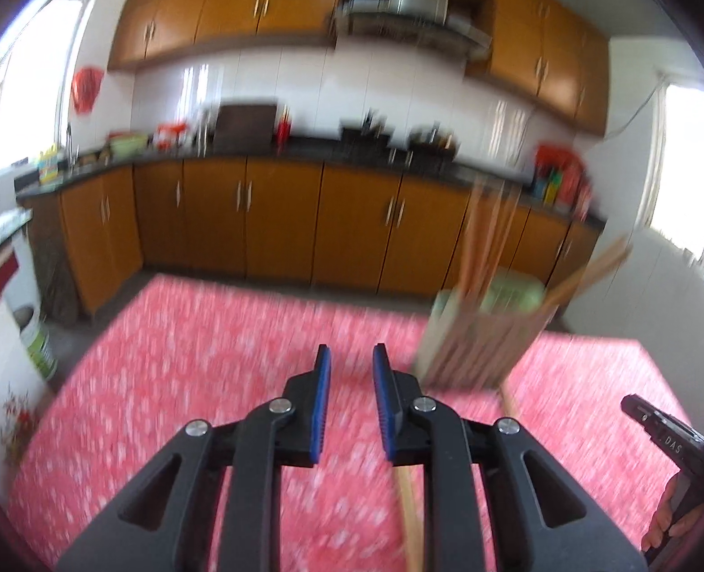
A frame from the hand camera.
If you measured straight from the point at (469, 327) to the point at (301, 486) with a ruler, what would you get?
~0.22 metres
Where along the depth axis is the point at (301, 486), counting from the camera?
~0.20 metres
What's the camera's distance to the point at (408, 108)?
~1.55 metres
